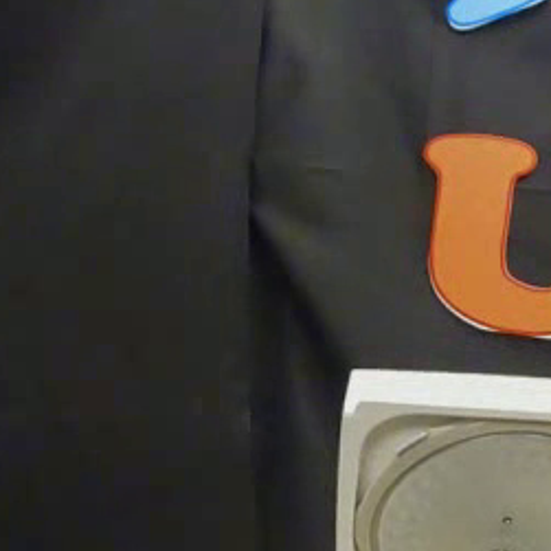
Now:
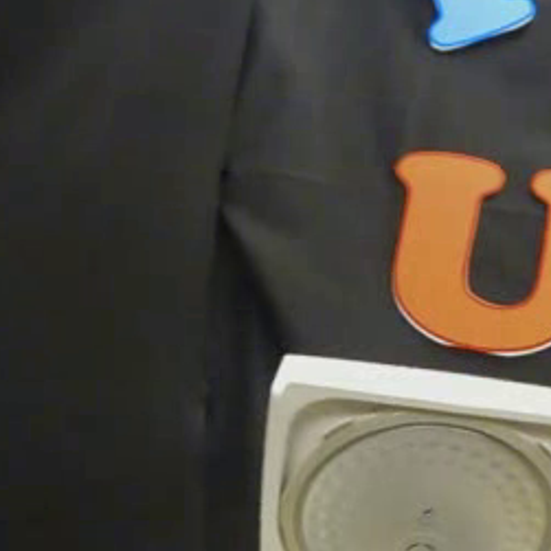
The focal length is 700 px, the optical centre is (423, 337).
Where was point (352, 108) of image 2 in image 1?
[374, 94]
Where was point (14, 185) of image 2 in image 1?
[34, 199]
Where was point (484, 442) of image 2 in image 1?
out of view
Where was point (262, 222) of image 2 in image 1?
[291, 218]
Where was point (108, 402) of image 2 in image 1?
[151, 411]
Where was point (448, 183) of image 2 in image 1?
[480, 165]
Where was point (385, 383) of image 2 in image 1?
[457, 393]
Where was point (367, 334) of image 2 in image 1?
[409, 326]
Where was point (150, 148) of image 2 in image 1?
[170, 149]
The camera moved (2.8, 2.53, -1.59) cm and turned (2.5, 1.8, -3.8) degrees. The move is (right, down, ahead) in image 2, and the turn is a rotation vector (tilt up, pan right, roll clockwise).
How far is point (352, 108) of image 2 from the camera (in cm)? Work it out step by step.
Same point in image 1: (374, 94)
Lens distortion: too large to triangulate
Depth by eye ≈ 99.6 cm
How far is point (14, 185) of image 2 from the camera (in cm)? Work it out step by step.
Same point in image 1: (34, 199)
Lens distortion: too large to triangulate
Depth by eye ≈ 71.7 cm
